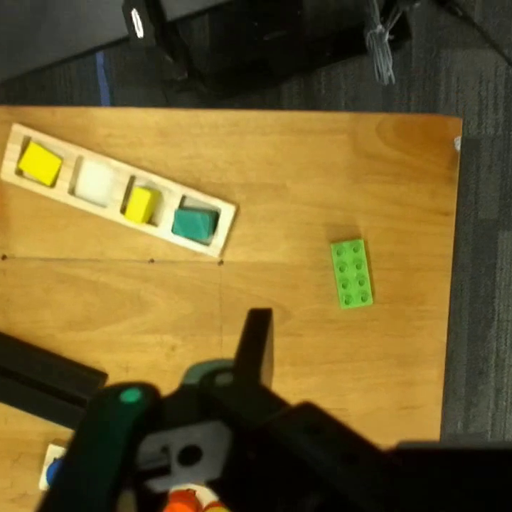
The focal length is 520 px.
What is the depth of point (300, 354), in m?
0.530
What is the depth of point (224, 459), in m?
0.117
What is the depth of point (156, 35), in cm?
40.5
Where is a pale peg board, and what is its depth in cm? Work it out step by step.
Location: (75, 155)
Opposite edges: (5, 150), (228, 232)
Size in pixels = √((228 - 5)² + (232 - 150)²) = 238 px
Physical size ≈ 22.0 cm
Distance from the camera = focal length · physical size / size in pixels = 520 · 22.0 / 238 = 48.1 cm
